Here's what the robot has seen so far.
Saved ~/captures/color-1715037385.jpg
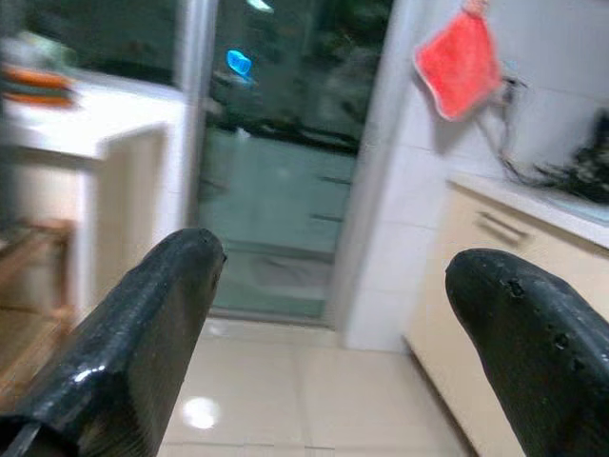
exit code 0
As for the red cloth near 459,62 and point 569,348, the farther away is the red cloth near 459,62.
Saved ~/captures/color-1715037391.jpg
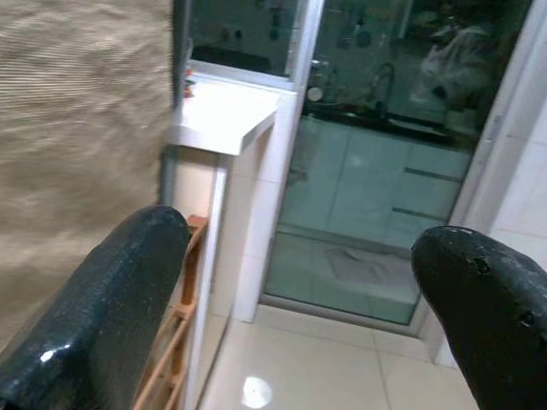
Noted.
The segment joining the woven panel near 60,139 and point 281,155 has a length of 0.907 metres.
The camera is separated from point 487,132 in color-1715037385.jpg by 1.246 metres.
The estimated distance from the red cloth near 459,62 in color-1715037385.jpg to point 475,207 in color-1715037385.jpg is 0.423 metres.
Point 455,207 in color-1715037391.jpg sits 1.280 metres from the camera.
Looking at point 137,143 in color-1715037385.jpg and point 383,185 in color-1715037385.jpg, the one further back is point 383,185 in color-1715037385.jpg.
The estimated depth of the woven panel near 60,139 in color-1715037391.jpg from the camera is 0.268 metres.
